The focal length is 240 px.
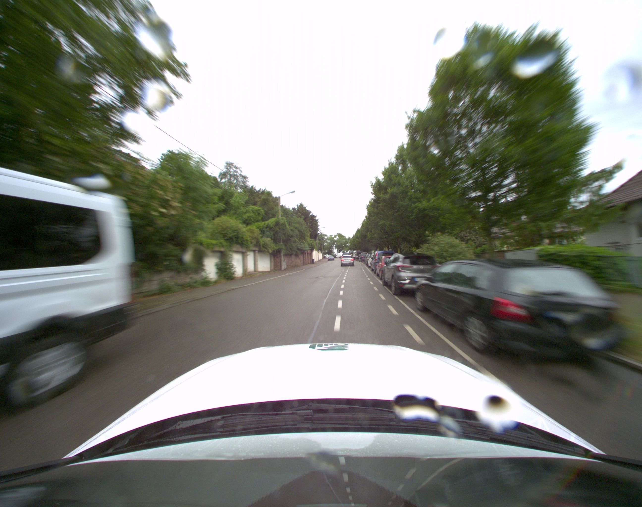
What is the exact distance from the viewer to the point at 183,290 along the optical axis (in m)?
10.9

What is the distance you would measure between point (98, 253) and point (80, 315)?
2.59 feet

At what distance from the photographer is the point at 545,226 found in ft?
39.3

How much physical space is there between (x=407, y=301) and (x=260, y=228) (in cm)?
2246

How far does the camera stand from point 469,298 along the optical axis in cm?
399

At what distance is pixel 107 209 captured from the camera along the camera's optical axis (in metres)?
3.39

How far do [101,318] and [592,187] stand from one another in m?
18.3

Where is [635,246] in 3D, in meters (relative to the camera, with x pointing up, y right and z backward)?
(0.29, 16.04, -12.42)

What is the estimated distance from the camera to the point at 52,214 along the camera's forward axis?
271cm

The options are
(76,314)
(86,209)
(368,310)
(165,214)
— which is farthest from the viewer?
(165,214)

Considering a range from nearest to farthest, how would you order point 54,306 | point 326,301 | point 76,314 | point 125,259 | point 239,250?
point 54,306
point 76,314
point 125,259
point 326,301
point 239,250

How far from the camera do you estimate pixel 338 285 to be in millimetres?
11418

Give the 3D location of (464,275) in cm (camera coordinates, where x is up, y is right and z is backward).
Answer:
(-47, 275, -475)

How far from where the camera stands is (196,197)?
32.0 ft

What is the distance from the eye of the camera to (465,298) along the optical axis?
4124 millimetres

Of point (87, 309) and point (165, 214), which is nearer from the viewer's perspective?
point (87, 309)

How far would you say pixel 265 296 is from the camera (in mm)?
9021

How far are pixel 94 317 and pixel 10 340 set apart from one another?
2.91ft

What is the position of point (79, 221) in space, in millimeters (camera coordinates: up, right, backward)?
(378, -3129, -3060)

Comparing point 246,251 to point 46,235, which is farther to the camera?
point 246,251

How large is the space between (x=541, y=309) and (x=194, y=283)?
1357cm

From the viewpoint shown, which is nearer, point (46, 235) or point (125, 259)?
point (46, 235)

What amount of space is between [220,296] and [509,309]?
30.1 feet
